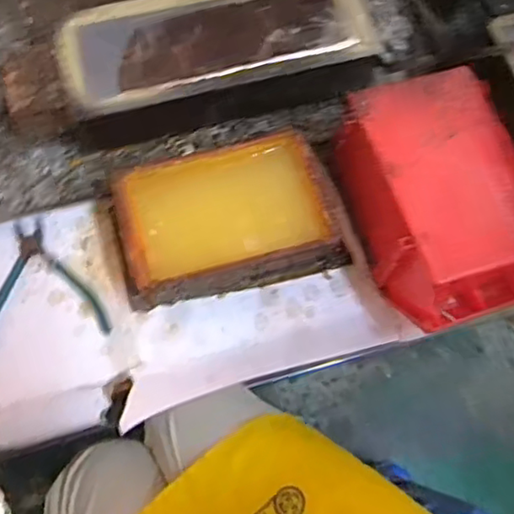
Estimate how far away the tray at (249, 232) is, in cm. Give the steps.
Opposite edges: (119, 248), (339, 195)
True size ~ 23.0 cm
Size in the image = sqrt((339 - 119)**2 + (248 - 195)**2) = 226 px
Focal length ~ 610 px
Distance = focal length * true size / size in the image = 610 * 23.0 / 226 = 62.1 cm
